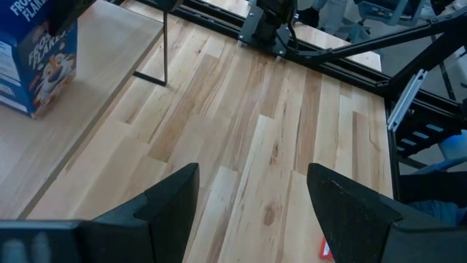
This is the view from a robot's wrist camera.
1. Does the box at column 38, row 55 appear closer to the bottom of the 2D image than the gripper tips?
No.
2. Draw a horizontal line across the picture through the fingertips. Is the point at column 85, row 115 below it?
No.
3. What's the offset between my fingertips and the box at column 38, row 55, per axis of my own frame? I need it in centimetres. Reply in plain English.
To bring the fingertips to the box at column 38, row 55, the gripper must move 18.3 centimetres left, 5.0 centimetres up and 11.9 centimetres forward.
